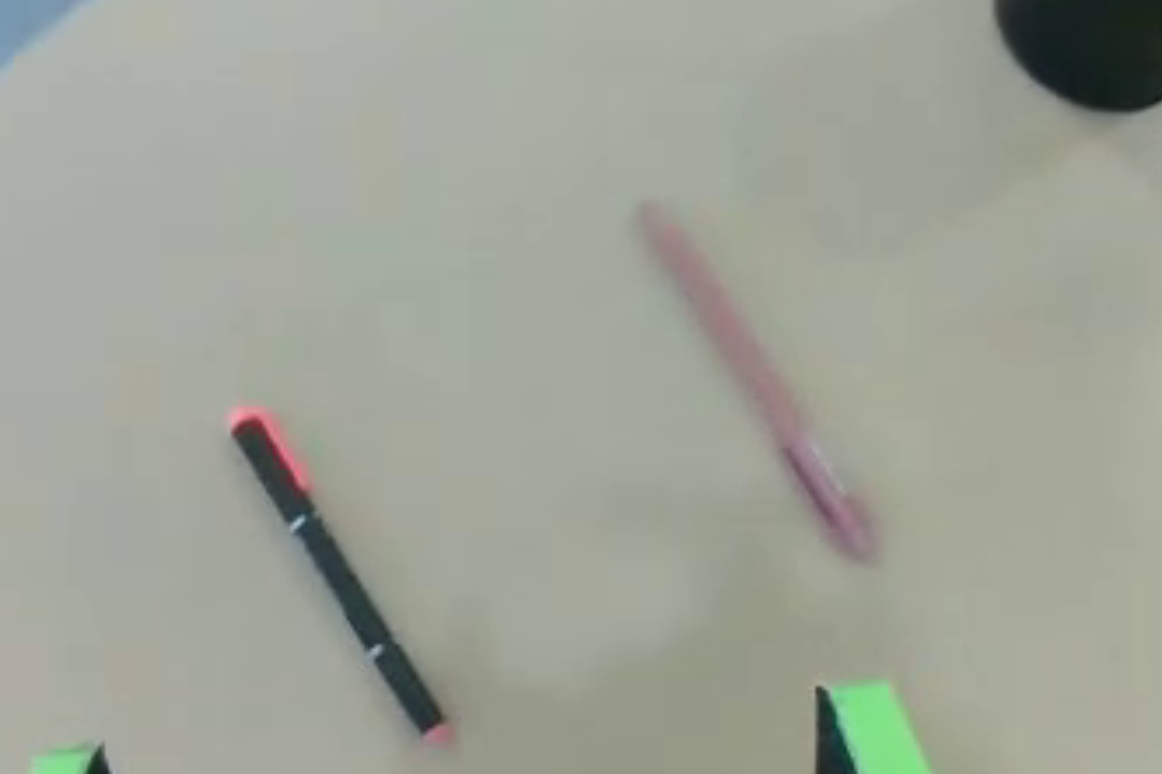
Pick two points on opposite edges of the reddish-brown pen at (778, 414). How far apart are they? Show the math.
True span ≈ 14.3 cm
Edge pixels: (648, 204), (868, 558)
Span in the image = √((868 - 648)² + (558 - 204)²) = 417 px
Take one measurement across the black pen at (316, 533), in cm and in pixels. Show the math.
True span ≈ 13.4 cm
Edge pixels: (239, 407), (438, 733)
Span in the image = √((438 - 239)² + (733 - 407)²) = 382 px
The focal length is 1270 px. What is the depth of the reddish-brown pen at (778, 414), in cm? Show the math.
Distance from the camera = focal length · true span / span in the image = 1270 · 14.3 / 417 = 43.6 cm
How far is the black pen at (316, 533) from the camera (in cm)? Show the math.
Distance from the camera = focal length · true span / span in the image = 1270 · 13.4 / 382 = 44.5 cm
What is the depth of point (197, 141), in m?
0.486
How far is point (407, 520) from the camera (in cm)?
43.9
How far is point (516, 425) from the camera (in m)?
0.437
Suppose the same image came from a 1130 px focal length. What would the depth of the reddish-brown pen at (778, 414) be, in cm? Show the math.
Distance from the camera = focal length · true span / span in the image = 1130 · 14.3 / 417 = 38.8 cm
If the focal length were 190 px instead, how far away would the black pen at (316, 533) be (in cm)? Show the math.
Distance from the camera = focal length · true span / span in the image = 190 · 13.4 / 382 = 6.7 cm
